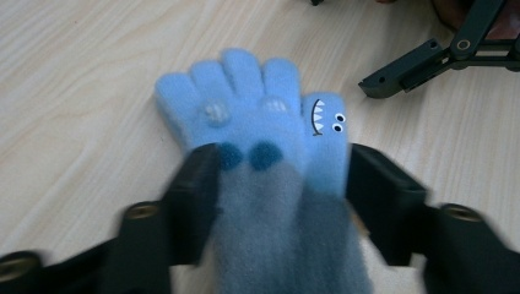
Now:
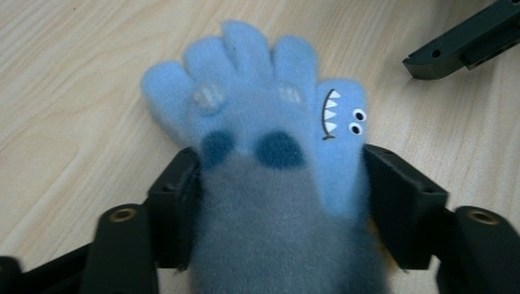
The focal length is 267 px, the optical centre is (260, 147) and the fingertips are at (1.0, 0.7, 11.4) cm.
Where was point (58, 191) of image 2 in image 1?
[65, 183]
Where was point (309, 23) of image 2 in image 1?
[283, 47]
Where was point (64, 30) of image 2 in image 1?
[66, 40]
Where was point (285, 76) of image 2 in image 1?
[272, 92]
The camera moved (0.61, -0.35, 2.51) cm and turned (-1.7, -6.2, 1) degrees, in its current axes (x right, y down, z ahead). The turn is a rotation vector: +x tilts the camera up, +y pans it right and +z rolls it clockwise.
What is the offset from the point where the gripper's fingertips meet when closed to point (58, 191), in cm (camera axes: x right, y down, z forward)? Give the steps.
Same point in image 1: (65, 183)
Lens distortion: small
With the camera's turn undone = (65, 183) rotated by (1.7, 6.2, -1) degrees = (107, 176)
Parallax in x = 107 - 58 = 49 px
Pixels from centre = 107 - 260 = -153 px
Depth = (focal length * move right - pixels from centre * move ahead) / parallax = (267 * 0.61 - (-153) * 2.51) / 49 = (162.87 - (-384.03)) / 49 = 546.9 / 49 = 11.2 cm
Right of the camera = (x - centre x) * depth / focal length = (58 - 260) * 11.2 / 267 = -8.5 cm
Down from the camera = (y - centre y) * depth / focal length = (191 - 147) * 11.2 / 267 = 1.8 cm
From the fingertips = (right, down, depth) - fingertips = (-8.5, 1.8, 11.2) - (1.0, 0.7, 11.4) = (-9.5, 1.1, -0.2) cm
Between the fingers? no
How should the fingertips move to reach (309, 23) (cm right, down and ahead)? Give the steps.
Same point in image 1: (283, 47)
Lens distortion: small
With the camera's turn undone = (283, 47) rotated by (1.7, 6.2, -1) degrees = (311, 36)
Parallax in y = 36 - 23 = 13 px
Pixels from centre = 36 - 147 = -111 px
Depth = (focal length * move down - pixels from centre * move ahead) / parallax = (267 * (-0.35) - (-111) * 2.51) / 13 = (-93.45 - (-278.61)) / 13 = 185.16 / 13 = 14.2 cm
Right of the camera = (x - centre x) * depth / focal length = (309 - 260) * 14.2 / 267 = 2.6 cm
Down from the camera = (y - centre y) * depth / focal length = (23 - 147) * 14.2 / 267 = -6.6 cm
From the fingertips = (right, down, depth) - fingertips = (2.6, -6.6, 14.2) - (1.0, 0.7, 11.4) = (1.6, -7.3, 2.8) cm
Between the fingers? no
